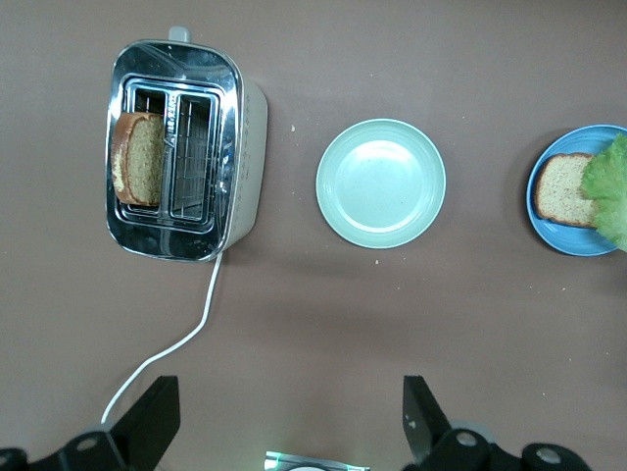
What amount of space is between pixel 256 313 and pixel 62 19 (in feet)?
1.822

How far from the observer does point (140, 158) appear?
42.3 cm

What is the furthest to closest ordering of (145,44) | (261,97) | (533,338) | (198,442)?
(198,442), (533,338), (261,97), (145,44)

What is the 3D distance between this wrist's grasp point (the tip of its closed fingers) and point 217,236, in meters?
0.312

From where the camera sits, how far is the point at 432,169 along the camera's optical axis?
0.582 meters

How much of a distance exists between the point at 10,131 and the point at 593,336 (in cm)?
103.0

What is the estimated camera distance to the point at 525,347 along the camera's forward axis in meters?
0.645

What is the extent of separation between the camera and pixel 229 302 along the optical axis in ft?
2.153

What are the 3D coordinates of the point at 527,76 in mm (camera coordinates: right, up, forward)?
(317, 246, 566)

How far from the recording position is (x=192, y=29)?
1.893 feet

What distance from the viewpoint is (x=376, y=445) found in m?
0.695

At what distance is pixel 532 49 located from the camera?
22.00 inches

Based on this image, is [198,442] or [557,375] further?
[198,442]

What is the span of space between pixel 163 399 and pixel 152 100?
411 mm

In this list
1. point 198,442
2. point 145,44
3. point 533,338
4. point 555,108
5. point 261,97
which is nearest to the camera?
point 145,44

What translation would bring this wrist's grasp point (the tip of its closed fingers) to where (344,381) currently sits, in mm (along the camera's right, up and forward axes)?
(60, -189, 509)

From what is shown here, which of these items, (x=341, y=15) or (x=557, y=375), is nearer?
(x=341, y=15)

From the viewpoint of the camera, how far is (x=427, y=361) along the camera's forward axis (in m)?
0.659

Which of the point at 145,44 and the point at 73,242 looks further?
the point at 73,242

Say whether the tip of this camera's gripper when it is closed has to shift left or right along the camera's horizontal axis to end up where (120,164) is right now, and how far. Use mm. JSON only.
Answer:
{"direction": "left", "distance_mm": 197}

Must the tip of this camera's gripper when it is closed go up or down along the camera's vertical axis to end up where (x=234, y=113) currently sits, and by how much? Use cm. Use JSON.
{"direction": "up", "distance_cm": 20.3}

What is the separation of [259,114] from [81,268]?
0.422 m

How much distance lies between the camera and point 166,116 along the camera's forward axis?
42.3 centimetres

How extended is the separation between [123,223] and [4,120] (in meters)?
0.375

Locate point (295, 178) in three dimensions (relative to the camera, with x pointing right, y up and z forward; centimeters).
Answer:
(-3.4, 9.9, 61.1)

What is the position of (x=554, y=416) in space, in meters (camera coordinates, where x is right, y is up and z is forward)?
(0.422, -0.313, 0.666)

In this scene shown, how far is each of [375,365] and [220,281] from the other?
30.7 centimetres
